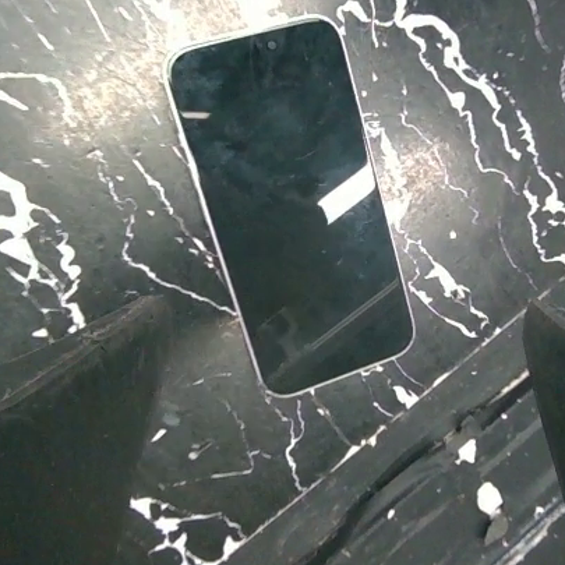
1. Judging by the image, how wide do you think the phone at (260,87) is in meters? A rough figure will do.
0.07
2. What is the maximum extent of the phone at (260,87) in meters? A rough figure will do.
0.15
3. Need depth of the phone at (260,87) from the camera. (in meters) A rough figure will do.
0.23
